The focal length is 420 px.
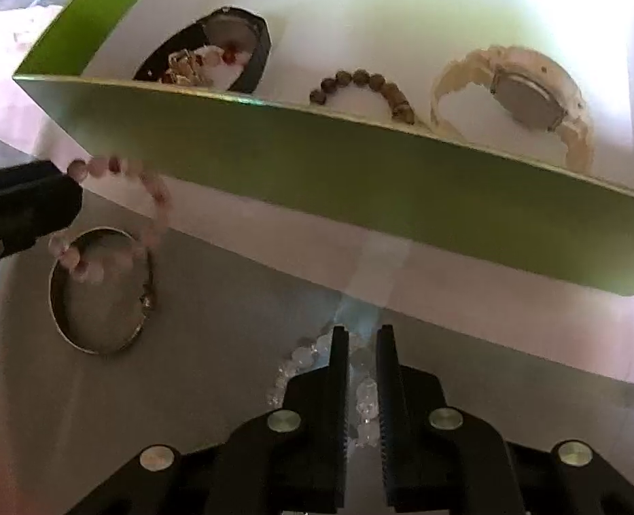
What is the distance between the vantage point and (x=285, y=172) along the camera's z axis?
14.2cm

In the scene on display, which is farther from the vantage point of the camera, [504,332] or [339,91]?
[339,91]

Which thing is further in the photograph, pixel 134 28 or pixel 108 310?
pixel 134 28

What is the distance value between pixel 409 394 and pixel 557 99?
125 millimetres

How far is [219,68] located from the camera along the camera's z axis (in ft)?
0.68

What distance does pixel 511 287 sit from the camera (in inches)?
5.91

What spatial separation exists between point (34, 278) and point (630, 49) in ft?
1.15

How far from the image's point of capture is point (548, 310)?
145 mm

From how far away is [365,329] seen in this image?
15.5 cm

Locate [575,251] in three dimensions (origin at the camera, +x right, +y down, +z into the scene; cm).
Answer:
(8.5, -0.1, 12.0)

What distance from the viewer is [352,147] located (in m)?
0.11

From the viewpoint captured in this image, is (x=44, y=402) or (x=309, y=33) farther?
(x=309, y=33)

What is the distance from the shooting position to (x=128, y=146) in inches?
6.63

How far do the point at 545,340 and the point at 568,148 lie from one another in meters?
0.08

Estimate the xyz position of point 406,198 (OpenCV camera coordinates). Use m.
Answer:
(0.028, -0.019, 0.129)

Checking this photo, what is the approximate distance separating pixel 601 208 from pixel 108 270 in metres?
0.20

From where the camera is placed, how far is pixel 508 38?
18.6cm

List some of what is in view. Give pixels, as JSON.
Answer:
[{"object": "pink bead bracelet", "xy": [147, 212]}, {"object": "clear beads", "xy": [304, 361]}]
